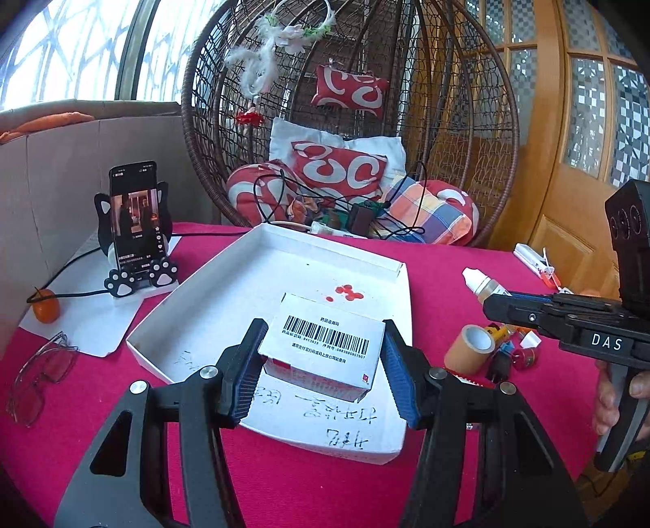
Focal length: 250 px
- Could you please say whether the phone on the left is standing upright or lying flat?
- Standing upright
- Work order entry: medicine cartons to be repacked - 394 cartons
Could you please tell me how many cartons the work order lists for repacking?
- 394 cartons
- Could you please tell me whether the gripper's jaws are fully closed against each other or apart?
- Apart, partly open
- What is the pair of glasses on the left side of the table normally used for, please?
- Helping someone see clearly
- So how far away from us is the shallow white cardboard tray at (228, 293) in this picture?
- 308 millimetres
